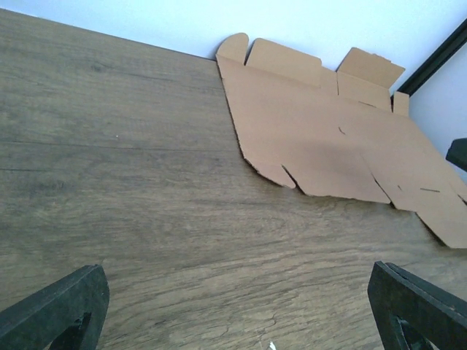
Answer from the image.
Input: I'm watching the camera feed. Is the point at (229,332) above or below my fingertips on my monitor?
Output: below
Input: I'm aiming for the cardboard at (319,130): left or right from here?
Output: right
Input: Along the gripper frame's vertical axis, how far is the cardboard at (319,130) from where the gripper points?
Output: down by 64 mm
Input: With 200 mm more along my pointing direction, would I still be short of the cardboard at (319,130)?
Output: yep
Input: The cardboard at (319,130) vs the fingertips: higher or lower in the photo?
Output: higher
